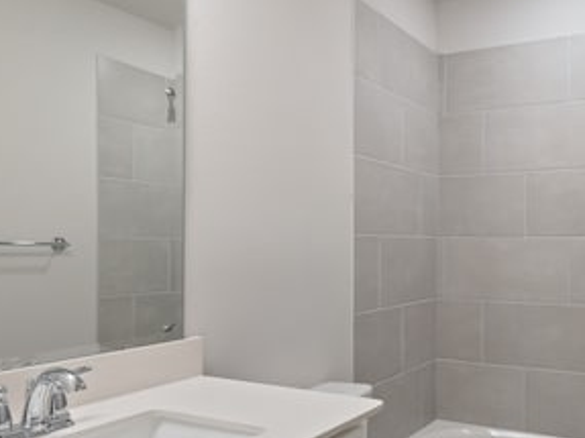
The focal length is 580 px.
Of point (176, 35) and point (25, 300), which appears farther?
point (176, 35)

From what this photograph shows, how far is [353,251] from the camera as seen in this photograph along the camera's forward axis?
2.27m

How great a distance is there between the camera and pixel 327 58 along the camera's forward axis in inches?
85.9

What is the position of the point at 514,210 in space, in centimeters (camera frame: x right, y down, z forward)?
(105, -4, 260)

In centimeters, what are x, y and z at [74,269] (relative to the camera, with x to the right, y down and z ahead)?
(-47, 12, 144)

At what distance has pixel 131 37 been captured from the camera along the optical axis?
1567mm

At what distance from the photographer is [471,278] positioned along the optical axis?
2725 millimetres

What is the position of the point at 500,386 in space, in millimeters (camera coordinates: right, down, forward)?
(991, 798, 2607)

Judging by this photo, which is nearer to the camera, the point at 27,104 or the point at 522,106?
the point at 27,104

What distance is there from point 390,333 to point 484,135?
105cm

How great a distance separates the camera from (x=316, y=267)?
6.85ft

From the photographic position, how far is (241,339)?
5.86ft

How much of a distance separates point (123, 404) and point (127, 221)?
44 cm

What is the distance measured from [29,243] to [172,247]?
0.35 metres

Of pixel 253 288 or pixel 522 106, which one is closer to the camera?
pixel 253 288

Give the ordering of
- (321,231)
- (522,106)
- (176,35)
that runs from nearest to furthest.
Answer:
1. (176,35)
2. (321,231)
3. (522,106)

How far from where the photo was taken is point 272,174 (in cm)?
193

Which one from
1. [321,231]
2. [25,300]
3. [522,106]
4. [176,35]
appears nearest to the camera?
[25,300]

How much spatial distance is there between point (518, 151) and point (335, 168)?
38.5 inches

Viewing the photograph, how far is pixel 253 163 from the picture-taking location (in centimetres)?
186

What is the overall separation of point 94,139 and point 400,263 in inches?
57.6

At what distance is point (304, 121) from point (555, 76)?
1256 millimetres

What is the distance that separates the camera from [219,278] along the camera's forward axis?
1.73 metres
